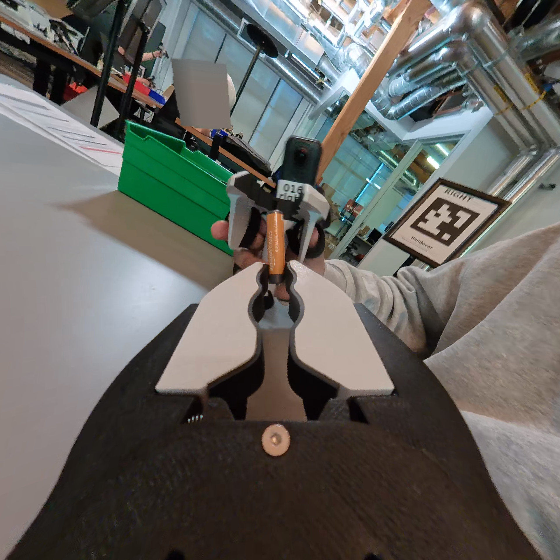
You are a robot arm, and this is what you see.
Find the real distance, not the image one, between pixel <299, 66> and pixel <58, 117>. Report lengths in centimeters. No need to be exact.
Approx. 616 cm
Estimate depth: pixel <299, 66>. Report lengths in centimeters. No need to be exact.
Approx. 496 cm
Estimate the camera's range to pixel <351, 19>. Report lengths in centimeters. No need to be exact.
Approx. 315 cm
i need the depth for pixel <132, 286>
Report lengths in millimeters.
Approx. 227 mm
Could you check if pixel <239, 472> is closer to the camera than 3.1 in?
Yes
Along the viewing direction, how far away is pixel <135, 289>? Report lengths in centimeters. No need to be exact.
Approx. 23 cm
